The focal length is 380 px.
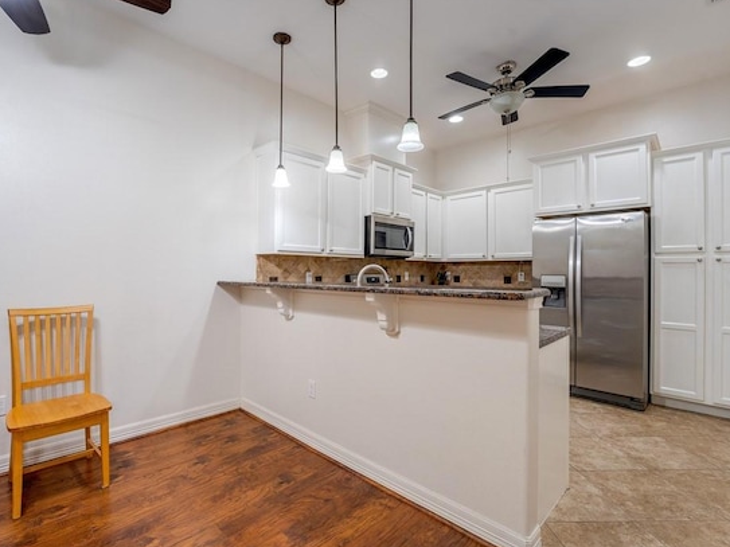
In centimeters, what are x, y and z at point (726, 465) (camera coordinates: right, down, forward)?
(231, 123, 253)

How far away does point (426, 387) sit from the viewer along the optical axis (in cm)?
196

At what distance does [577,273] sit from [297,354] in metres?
2.84

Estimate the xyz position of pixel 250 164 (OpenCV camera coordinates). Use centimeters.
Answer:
(-107, -101, 343)

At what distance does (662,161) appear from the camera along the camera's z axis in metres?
3.62

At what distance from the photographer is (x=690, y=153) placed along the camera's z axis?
138 inches

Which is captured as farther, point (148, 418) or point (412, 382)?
point (148, 418)

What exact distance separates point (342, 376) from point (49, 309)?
1861 mm

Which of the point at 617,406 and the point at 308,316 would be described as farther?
the point at 617,406

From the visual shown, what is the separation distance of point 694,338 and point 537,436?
2799 mm

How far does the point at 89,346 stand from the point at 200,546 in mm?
1458

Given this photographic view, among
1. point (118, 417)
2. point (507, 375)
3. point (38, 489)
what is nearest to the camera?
point (507, 375)

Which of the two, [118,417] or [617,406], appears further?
[617,406]

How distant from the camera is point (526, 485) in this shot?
1633mm

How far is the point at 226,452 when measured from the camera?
2491 millimetres

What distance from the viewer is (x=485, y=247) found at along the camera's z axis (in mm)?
5069

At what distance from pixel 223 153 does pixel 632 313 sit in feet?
13.0

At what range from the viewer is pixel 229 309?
327 cm

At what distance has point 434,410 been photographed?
1.93 m

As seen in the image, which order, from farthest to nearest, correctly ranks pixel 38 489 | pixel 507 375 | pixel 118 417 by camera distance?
pixel 118 417 > pixel 38 489 > pixel 507 375

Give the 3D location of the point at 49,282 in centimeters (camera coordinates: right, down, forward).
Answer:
(-205, 6, 230)

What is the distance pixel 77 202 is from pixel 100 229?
215mm

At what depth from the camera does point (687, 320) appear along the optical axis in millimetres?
3516
